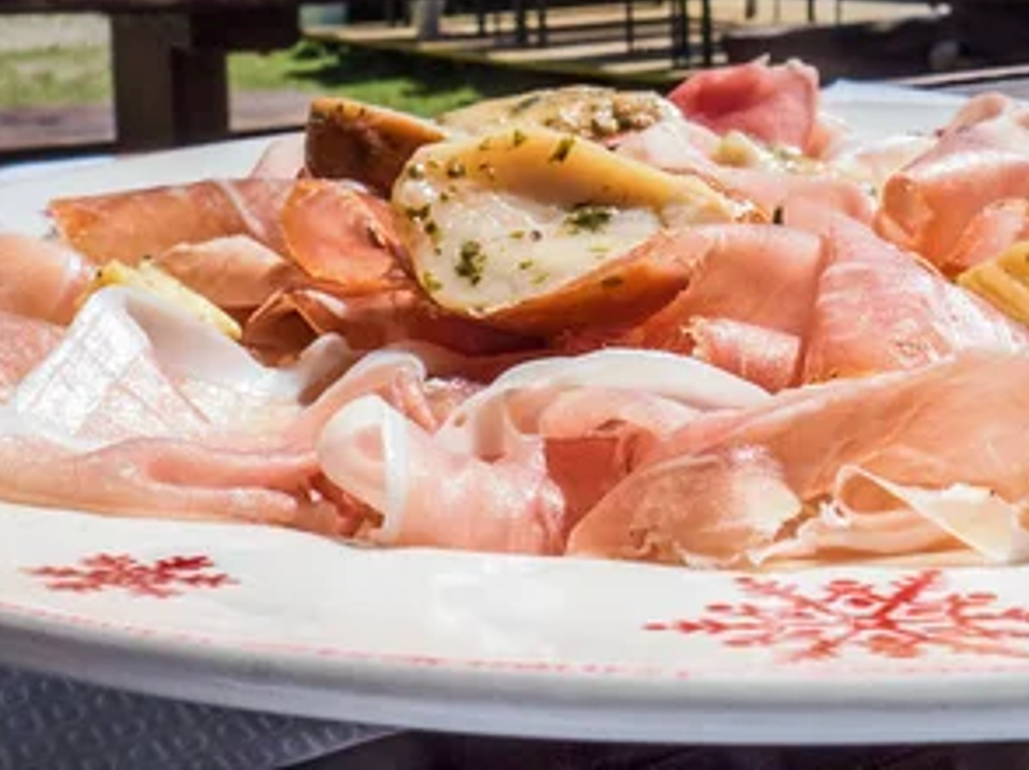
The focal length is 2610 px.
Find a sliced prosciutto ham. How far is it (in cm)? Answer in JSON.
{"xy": [698, 330], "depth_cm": 34.8}
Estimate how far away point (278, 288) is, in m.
0.362
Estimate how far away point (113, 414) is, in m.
0.343
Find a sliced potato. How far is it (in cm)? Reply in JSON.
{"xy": [547, 229], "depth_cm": 34.9}
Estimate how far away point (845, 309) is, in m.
0.346
